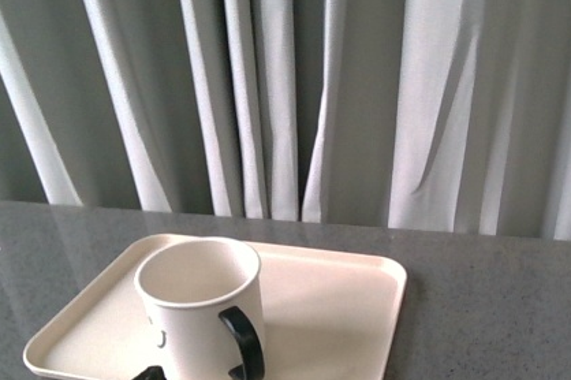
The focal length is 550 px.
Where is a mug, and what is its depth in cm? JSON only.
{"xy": [198, 285], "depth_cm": 45.8}
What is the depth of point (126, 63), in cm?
58.0
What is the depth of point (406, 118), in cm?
55.4
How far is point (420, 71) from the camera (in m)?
0.52
